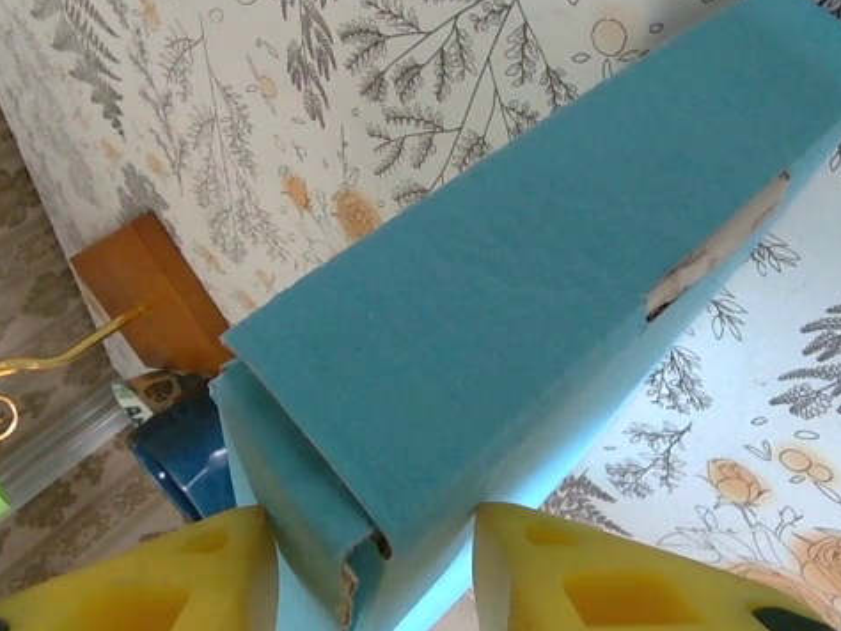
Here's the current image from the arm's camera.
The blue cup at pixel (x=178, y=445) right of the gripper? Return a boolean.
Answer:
false
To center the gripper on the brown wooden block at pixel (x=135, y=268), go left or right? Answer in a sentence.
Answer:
With the gripper as reference, the brown wooden block at pixel (x=135, y=268) sits to the left.
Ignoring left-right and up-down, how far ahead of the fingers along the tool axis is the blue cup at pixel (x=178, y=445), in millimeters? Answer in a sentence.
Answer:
The remaining forward travel before the fingers are even with the blue cup at pixel (x=178, y=445) is 297 mm.
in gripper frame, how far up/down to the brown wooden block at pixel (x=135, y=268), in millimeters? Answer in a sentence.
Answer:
The gripper's vertical error to the brown wooden block at pixel (x=135, y=268), expressed in its own frame, is 126 mm down.
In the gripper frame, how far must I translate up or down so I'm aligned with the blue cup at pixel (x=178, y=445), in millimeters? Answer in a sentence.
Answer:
The gripper's vertical error to the blue cup at pixel (x=178, y=445), expressed in its own frame, is 223 mm down.
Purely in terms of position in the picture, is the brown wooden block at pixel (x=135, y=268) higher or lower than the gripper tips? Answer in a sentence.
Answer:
In the picture, the brown wooden block at pixel (x=135, y=268) appears higher than the gripper tips.
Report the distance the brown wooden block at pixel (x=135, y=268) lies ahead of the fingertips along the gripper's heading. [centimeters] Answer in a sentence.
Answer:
Along the tool axis, the brown wooden block at pixel (x=135, y=268) sits beyond the tool tip by 36.8 cm.
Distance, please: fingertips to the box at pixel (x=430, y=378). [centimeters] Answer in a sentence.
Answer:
From the end effector fingertips to the box at pixel (x=430, y=378) it is 2.8 cm.
